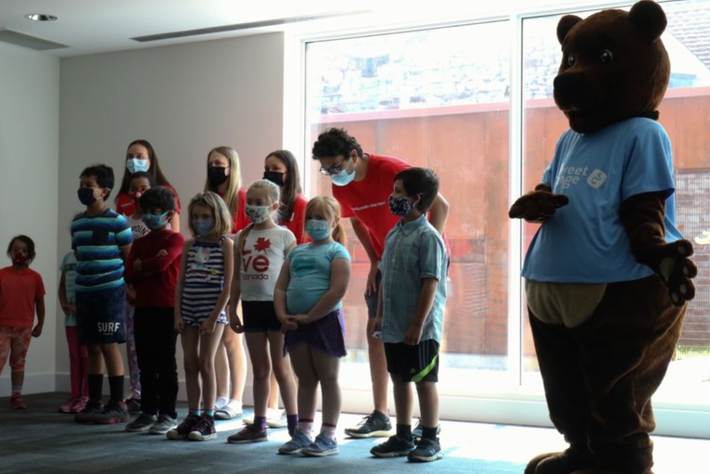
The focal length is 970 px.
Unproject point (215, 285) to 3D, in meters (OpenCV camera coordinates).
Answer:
(-0.66, 0.23, 4.57)

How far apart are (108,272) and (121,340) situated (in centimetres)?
39

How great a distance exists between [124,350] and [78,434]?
164cm

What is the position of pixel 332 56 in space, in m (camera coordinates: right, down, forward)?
(-0.14, -1.15, 6.15)

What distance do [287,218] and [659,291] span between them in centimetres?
230

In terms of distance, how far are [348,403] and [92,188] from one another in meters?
1.95

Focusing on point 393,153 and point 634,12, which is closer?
point 634,12

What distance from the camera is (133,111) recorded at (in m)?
6.53

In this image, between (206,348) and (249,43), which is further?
(249,43)

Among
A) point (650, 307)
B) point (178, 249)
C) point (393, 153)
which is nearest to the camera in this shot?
point (650, 307)

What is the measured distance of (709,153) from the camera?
16.8 ft

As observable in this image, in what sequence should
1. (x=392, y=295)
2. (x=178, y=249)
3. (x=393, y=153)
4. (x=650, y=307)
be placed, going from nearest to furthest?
(x=650, y=307) → (x=392, y=295) → (x=178, y=249) → (x=393, y=153)

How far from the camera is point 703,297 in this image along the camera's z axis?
5095 mm

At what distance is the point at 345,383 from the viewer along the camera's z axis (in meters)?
5.78

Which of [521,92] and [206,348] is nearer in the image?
[206,348]

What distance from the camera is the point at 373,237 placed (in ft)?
15.3

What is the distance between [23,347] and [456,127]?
2968mm

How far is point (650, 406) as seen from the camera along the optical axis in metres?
3.31

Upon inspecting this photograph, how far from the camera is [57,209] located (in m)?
6.80

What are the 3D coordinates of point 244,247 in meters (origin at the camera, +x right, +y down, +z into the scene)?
(-0.51, 0.05, 4.47)

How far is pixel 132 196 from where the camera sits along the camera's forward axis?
5.50m

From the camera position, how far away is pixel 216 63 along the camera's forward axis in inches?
247

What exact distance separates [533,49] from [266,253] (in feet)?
7.06
